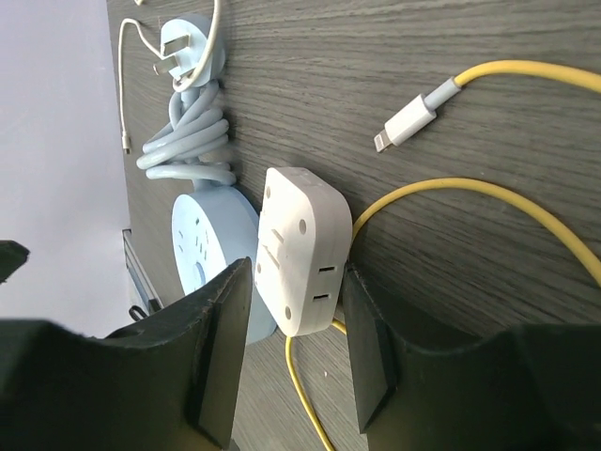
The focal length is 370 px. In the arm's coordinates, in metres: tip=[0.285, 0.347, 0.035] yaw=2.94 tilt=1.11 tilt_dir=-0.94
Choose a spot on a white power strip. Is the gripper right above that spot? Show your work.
White power strip: at (305, 223)
Where the gripper would land: (295, 269)
Gap right in the picture: about 0.007 m
Gap up in the picture: about 0.021 m
Picture right, in the arm's axes = (cos(yaw), sin(yaw)) = (cos(2.94), sin(2.94)) = (-0.980, 0.200)
Picture up, in the arm's axes = (-sin(yaw), cos(yaw)) = (-0.200, -0.980)
Move = gap right * picture right + gap up * picture up = 0.007 * (-0.980, 0.200) + 0.021 * (-0.200, -0.980) = (-0.011, -0.019) m
Target = tip + move = (0.285, 0.347) + (-0.011, -0.019) = (0.274, 0.328) m
Length of the move = sqrt((-0.011)^2 + (-0.019)^2) = 0.022 m
Lined up (within 0.02 m)? 0.022 >= 0.02, so no
